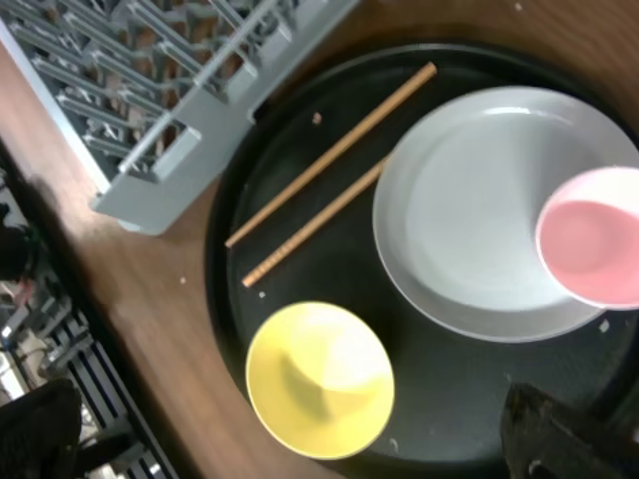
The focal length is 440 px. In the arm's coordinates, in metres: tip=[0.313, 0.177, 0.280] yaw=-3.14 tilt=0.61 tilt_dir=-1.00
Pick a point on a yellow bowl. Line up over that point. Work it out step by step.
Yellow bowl: at (320, 379)
Where the gripper would land: (412, 311)
Error right in the picture ≈ -0.078 m
Error up in the picture ≈ -0.063 m
Picture right, in the arm's axes = (cos(yaw), sin(yaw)) = (cos(-3.14), sin(-3.14)) = (-1.000, -0.002)
Picture up, in the arm's axes = (-sin(yaw), cos(yaw)) = (0.002, -1.000)
Move = error right × picture right + error up × picture up = -0.078 × (-1.000, -0.002) + (-0.063) × (0.002, -1.000) = (0.078, 0.063) m
Target = tip + move = (0.313, 0.177) + (0.078, 0.063) = (0.391, 0.240) m
Distance to move = √(0.078² + 0.063²) = 0.100 m
Lined up before moving (within 0.02 m)? 0.100 ≥ 0.02, so no
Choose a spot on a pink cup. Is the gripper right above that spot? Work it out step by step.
Pink cup: at (619, 225)
Where the gripper would land: (412, 311)
Error right in the picture ≈ 0.128 m
Error up in the picture ≈ 0.060 m
Picture right, in the arm's axes = (cos(yaw), sin(yaw)) = (cos(-3.14), sin(-3.14)) = (-1.000, -0.002)
Picture up, in the arm's axes = (-sin(yaw), cos(yaw)) = (0.002, -1.000)
Move = error right × picture right + error up × picture up = 0.128 × (-1.000, -0.002) + 0.060 × (0.002, -1.000) = (-0.128, -0.060) m
Target = tip + move = (0.313, 0.177) + (-0.128, -0.060) = (0.185, 0.117) m
Distance to move = √((-0.128)² + (-0.060)²) = 0.141 m
Lined up (within 0.02 m)? 0.141 ≥ 0.02, so no
